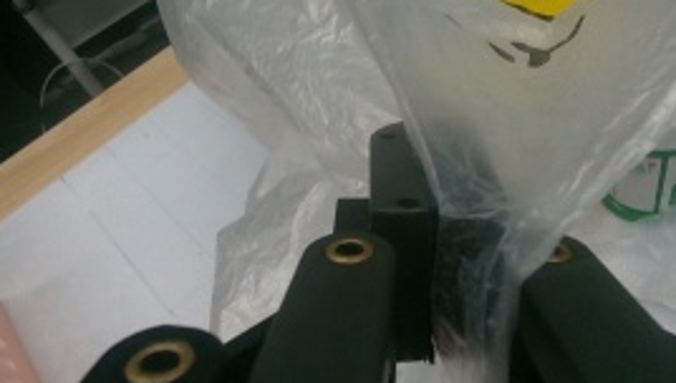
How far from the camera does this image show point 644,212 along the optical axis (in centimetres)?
19.9

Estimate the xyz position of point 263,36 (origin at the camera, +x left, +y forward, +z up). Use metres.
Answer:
(0.024, 0.182, 0.050)

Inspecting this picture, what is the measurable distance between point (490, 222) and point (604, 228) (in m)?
0.144

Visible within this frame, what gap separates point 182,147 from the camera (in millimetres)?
330

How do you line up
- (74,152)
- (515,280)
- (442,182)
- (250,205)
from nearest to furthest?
(515,280) → (442,182) → (250,205) → (74,152)

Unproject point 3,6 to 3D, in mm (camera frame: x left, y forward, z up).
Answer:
(794, 1393, 442)

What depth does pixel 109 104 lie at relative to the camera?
1.387ft

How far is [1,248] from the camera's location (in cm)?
32.1

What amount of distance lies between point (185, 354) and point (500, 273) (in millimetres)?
44

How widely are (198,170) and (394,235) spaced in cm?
24.0

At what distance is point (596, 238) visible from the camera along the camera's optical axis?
8.01 inches

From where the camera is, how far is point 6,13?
1.405 meters

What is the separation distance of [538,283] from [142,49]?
6.448 ft

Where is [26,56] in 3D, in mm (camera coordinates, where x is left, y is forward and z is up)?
(793, 1485, 345)

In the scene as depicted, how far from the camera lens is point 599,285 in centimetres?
7.0

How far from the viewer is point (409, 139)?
119 mm

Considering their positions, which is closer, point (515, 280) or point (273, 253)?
point (515, 280)

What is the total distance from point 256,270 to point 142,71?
26.1 centimetres

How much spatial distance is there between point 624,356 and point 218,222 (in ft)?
0.785

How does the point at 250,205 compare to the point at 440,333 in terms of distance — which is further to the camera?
the point at 250,205

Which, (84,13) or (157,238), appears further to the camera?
(84,13)

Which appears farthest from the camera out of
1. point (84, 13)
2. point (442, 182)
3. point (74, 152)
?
point (84, 13)

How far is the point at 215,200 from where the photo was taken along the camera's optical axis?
0.952 feet
